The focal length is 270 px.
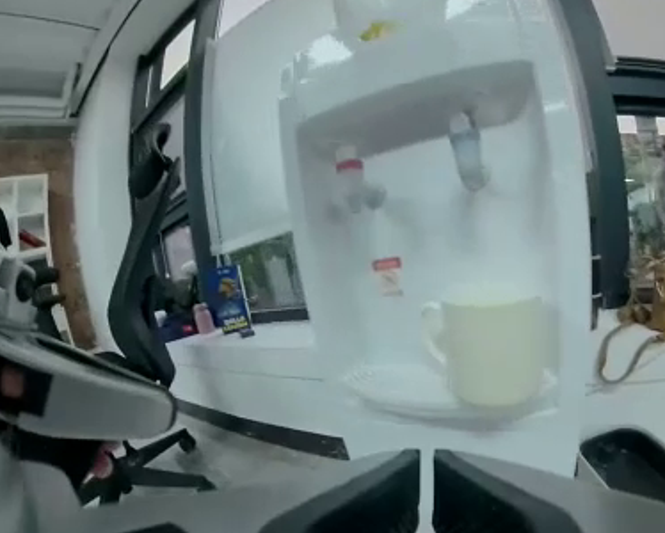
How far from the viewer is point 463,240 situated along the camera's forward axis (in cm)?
24.1

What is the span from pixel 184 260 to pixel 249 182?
80.3 centimetres

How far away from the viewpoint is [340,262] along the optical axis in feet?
1.054

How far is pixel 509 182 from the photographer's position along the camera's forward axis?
0.211m

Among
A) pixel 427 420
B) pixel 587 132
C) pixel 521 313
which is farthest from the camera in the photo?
pixel 587 132

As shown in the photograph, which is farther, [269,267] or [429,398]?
[269,267]

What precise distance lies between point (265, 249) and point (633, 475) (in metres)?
1.491

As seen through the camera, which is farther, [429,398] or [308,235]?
[308,235]

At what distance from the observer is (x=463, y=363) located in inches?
7.03

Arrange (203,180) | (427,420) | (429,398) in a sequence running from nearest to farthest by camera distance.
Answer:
(429,398), (427,420), (203,180)

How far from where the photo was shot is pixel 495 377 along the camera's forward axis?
6.19 inches

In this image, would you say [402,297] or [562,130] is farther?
[402,297]

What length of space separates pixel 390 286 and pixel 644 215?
95.3 cm

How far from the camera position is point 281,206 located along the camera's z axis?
1.213m

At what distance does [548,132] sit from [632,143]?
2.890 ft

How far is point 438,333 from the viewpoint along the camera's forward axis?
239 millimetres

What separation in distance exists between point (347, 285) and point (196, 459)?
1.090 metres

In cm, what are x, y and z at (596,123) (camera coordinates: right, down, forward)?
(66.8, -44.7, 48.0)

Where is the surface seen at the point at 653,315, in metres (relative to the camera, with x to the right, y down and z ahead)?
(0.638, 0.069, 0.287)

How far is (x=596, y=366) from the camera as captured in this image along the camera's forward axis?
12.73 inches

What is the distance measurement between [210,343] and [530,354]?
113.6 cm

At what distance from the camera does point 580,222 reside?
0.156 meters

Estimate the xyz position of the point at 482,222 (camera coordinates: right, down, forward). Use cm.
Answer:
(13.8, -4.6, 22.8)
